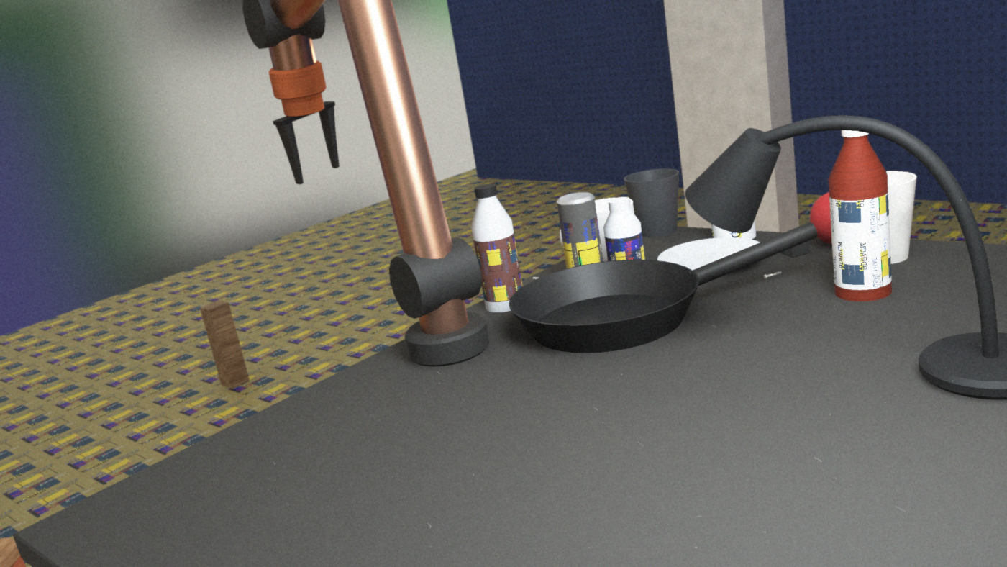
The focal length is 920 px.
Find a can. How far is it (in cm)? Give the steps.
Location: (580, 229)
Edges: (574, 193), (585, 264)
Size in the image = √((585 - 574)² + (264 - 193)²) = 72 px
Real size ≈ 10.0 cm
Depth = focal length · real size / size in the image = 920 · 10.0 / 72 = 127.8 cm
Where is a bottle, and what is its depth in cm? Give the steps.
Location: (623, 232)
Edges: (618, 198), (626, 259)
Size in the image = √((626 - 618)² + (259 - 198)²) = 62 px
Real size ≈ 8.5 cm
Depth = focal length · real size / size in the image = 920 · 8.5 / 62 = 126.1 cm
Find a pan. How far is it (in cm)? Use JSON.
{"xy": [626, 297], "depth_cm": 123.5}
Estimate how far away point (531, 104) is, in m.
6.216
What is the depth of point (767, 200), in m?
3.804
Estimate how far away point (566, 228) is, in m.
1.272
